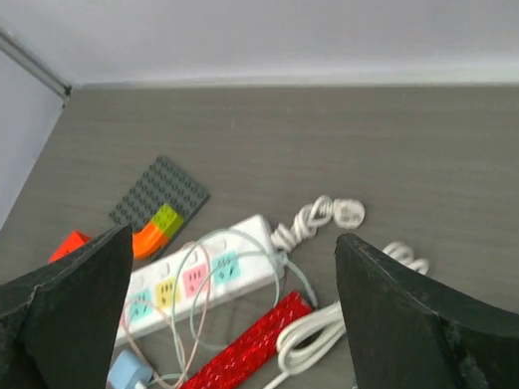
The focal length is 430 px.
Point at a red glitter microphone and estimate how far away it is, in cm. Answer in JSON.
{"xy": [252, 348], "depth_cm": 45.5}
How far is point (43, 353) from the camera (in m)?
0.082
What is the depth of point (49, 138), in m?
0.858
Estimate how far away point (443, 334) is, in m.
0.068
